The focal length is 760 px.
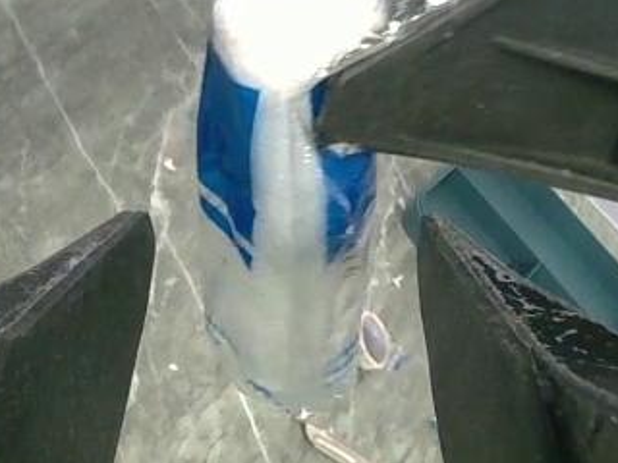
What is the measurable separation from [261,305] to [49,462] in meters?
0.058

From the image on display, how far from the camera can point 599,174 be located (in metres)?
0.152

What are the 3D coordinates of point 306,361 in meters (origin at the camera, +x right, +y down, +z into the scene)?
(-0.001, 0.026, 0.157)

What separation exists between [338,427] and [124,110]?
0.255 meters

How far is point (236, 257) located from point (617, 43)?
85mm

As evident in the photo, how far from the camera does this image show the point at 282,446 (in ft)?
1.534

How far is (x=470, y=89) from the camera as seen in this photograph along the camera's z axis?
0.438ft

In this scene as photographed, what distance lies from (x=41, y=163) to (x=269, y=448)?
22.4 cm

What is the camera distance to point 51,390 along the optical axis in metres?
0.099

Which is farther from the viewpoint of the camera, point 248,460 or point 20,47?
point 20,47

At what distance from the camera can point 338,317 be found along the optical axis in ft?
0.501

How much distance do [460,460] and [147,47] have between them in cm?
50.4

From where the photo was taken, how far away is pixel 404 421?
0.517m

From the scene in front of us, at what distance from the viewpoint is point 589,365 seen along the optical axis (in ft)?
0.258

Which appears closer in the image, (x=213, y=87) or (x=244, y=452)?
(x=213, y=87)

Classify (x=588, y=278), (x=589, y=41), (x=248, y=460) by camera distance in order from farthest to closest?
1. (x=588, y=278)
2. (x=248, y=460)
3. (x=589, y=41)

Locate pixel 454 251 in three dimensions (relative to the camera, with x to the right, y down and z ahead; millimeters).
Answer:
(23, 3, 119)

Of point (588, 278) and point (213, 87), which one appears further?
point (588, 278)

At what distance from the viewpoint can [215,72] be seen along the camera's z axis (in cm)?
12.4

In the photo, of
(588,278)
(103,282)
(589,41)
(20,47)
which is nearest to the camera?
(103,282)

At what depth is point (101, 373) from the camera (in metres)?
0.120

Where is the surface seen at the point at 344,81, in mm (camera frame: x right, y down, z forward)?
(6, -24, 120)
